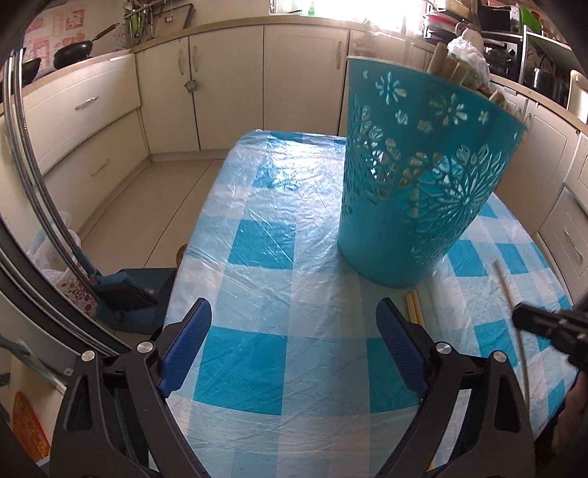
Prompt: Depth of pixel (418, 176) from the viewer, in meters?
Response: 0.102m

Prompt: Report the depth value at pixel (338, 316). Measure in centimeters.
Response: 15.7cm

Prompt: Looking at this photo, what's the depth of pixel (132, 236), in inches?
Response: 30.5in

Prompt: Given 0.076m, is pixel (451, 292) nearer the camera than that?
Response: no

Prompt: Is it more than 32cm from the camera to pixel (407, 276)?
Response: no

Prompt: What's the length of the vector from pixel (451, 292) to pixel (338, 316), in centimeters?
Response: 11.8cm

